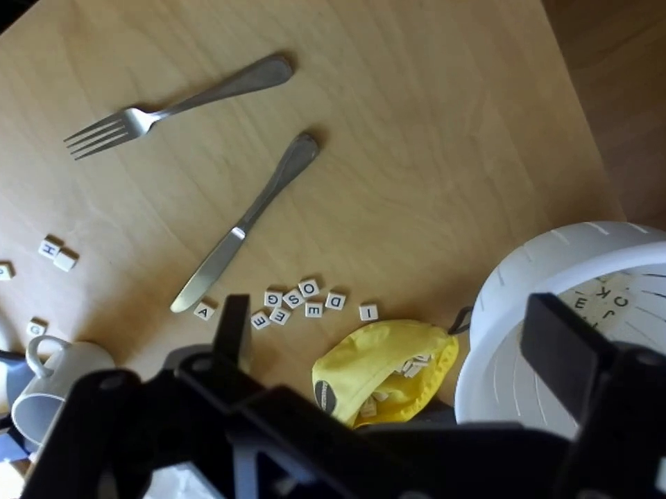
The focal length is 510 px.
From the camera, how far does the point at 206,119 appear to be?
1.509 ft

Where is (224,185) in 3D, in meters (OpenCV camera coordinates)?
(-0.106, -0.063, 0.489)

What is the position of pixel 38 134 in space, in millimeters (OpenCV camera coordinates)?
(-282, -110, 467)

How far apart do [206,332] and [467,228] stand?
0.306 metres

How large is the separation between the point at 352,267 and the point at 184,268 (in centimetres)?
17.9

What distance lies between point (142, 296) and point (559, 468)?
528 millimetres

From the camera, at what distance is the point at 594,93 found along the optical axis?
113.7cm

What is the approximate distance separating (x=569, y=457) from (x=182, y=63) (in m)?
0.439

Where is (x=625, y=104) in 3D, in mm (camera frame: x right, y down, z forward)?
(623, -312, 1147)

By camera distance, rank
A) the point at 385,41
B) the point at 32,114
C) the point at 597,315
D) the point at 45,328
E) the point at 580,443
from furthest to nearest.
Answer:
the point at 45,328
the point at 597,315
the point at 32,114
the point at 385,41
the point at 580,443

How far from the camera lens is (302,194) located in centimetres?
49.4

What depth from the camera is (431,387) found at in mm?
559

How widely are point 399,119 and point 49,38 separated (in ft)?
1.032

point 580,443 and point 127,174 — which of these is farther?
point 127,174

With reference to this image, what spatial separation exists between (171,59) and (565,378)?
410 mm

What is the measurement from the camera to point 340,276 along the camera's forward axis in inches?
21.17

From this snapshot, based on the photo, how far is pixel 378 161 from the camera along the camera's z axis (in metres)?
0.478

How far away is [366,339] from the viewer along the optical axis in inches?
21.84

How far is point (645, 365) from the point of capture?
0.120m

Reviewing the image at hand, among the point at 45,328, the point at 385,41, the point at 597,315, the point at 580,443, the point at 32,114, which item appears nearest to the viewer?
the point at 580,443

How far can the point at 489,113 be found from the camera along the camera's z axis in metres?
0.457

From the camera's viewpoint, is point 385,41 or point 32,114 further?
point 32,114
